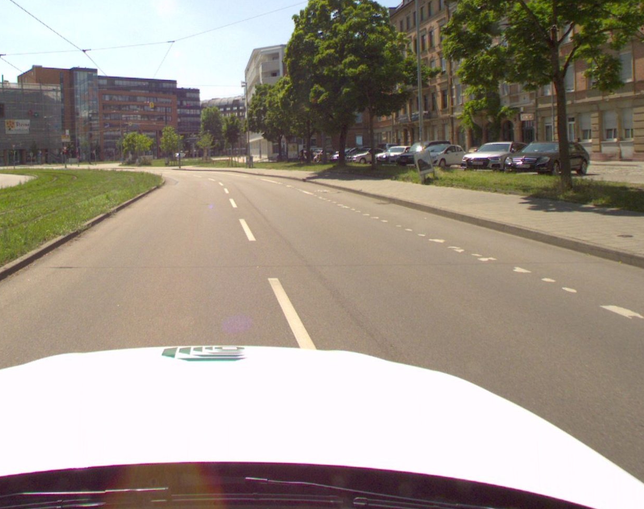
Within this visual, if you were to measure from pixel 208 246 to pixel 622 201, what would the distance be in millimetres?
9872

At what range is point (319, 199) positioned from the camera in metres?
18.7

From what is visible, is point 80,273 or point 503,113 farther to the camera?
point 503,113

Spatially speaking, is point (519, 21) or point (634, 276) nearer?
point (634, 276)

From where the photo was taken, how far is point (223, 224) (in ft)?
37.8

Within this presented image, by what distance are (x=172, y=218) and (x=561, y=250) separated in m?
7.96

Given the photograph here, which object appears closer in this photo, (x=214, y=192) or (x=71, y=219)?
(x=71, y=219)

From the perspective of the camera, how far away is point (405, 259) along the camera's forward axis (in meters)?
8.23

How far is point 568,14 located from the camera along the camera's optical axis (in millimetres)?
14554

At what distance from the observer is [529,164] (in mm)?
22300

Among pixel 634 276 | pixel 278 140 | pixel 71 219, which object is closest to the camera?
pixel 634 276

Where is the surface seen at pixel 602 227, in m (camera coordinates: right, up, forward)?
(4.70, 0.59, 10.45)

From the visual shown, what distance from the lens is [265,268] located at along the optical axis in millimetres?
7138

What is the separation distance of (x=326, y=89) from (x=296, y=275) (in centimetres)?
2451

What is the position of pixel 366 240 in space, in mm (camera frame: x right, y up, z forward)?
(701, 273, 9803)

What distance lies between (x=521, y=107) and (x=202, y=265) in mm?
43192

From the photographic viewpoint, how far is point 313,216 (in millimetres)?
13425

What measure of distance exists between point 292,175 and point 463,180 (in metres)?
17.4

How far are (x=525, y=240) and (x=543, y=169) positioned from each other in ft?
43.3

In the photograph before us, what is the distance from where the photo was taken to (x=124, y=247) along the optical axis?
8213mm

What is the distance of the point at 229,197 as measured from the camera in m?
19.2

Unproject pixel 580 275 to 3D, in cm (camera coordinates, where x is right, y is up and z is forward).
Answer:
(312, -16, 762)

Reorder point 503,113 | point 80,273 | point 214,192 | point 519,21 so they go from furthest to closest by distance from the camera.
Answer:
1. point 503,113
2. point 214,192
3. point 519,21
4. point 80,273
